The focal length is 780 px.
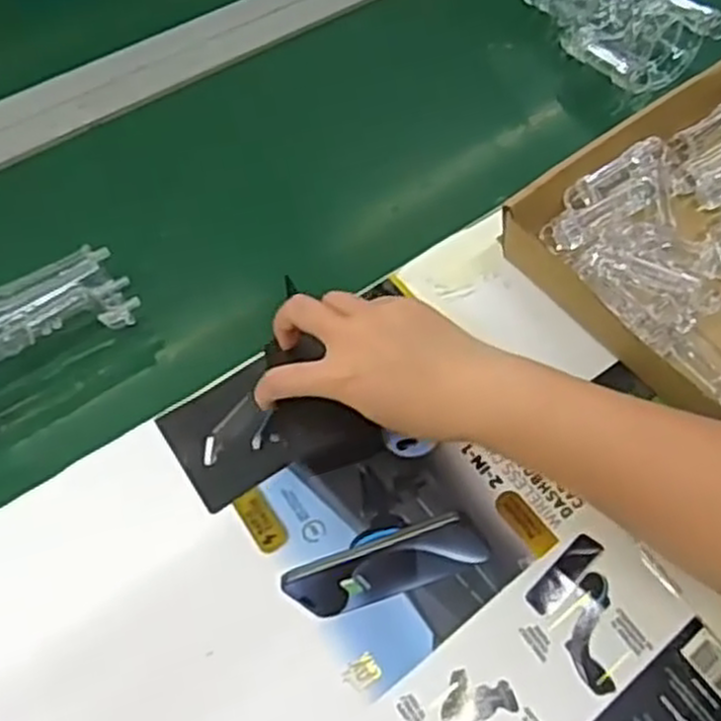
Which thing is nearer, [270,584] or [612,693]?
[612,693]

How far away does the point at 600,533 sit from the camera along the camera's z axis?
1.520 feet

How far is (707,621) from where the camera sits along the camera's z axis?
1.414 feet

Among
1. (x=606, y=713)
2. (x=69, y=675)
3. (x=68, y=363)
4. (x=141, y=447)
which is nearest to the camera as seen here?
(x=606, y=713)

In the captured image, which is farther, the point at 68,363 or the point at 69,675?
the point at 68,363

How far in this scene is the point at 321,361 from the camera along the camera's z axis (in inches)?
18.52

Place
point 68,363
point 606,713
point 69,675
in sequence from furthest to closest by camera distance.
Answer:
point 68,363 → point 69,675 → point 606,713

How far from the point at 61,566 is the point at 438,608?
0.706ft

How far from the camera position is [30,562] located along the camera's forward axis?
0.49 m

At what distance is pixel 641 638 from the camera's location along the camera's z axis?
1.421ft

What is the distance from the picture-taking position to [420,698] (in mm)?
435

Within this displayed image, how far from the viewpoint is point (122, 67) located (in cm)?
75.3

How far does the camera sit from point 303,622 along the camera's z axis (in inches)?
18.18

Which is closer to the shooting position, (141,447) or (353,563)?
(353,563)

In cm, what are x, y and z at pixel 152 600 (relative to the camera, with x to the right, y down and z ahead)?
(-11.2, 13.0, 48.3)

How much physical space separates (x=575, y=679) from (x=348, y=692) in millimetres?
119

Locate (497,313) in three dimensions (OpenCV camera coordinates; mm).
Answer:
(98, -34, 548)

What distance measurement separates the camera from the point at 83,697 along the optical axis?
1.511 feet

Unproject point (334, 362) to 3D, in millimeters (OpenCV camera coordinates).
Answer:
(-13, 0, 467)

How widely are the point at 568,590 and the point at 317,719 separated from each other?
147 millimetres

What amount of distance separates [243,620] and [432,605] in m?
0.10

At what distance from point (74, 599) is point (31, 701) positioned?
0.165 ft

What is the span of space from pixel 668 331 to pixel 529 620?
0.19 meters
